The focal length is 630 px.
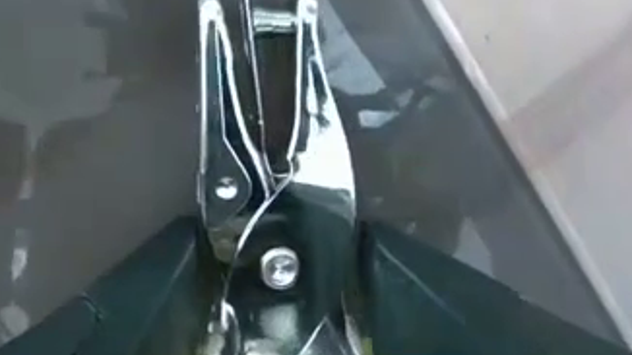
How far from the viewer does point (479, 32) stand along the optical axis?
0.116 m

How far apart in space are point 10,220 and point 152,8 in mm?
43

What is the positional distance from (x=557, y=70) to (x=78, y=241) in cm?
9.2

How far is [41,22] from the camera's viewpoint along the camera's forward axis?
0.095 meters

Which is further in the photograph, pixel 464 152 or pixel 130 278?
pixel 464 152

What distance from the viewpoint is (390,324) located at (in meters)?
0.095

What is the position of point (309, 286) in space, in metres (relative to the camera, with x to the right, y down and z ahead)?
(-0.001, 0.017, 0.100)

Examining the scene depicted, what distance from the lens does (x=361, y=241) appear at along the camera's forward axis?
0.110m

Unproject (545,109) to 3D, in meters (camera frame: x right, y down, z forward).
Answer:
(0.042, -0.013, 0.123)

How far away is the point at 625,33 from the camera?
12.4 centimetres

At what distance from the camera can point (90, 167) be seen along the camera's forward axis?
0.334 ft

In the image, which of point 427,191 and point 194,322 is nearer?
point 194,322

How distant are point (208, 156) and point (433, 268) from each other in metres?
0.036

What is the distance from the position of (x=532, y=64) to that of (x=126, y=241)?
0.080 metres

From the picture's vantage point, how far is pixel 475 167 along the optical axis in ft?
0.397

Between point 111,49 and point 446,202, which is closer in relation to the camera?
point 111,49

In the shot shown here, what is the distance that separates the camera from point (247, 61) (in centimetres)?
9.6

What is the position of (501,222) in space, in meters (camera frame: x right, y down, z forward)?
(0.034, 0.008, 0.125)

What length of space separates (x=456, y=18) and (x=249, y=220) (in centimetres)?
5.2

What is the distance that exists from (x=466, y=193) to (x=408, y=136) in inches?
0.63

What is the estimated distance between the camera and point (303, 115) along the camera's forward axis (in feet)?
0.314
